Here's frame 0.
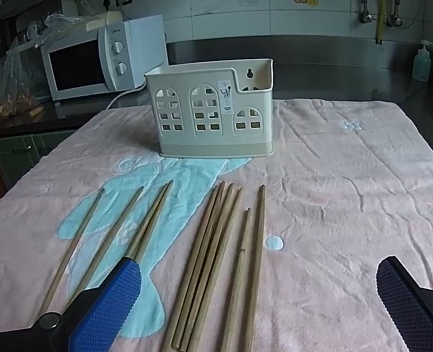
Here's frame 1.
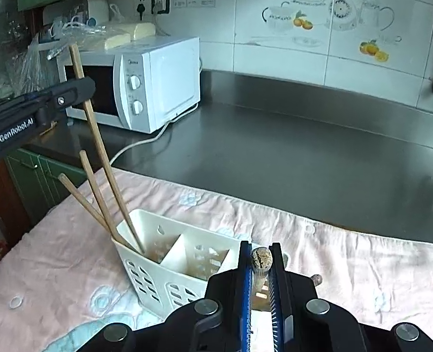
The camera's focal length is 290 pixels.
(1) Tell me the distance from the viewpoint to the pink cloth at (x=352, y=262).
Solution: 0.438 m.
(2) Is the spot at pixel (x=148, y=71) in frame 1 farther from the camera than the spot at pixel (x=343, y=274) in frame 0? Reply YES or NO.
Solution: YES.
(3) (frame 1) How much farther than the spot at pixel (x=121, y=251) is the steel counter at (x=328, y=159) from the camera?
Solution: 0.427 m.
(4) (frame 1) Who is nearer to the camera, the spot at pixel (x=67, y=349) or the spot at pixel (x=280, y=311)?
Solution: The spot at pixel (x=280, y=311).
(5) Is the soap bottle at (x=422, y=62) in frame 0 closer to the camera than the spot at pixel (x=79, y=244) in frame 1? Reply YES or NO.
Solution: NO.
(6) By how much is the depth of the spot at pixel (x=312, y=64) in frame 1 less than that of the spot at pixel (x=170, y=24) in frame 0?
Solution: 0.263 m.
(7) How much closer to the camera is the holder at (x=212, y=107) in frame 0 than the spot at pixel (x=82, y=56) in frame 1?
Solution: 0.395 m.
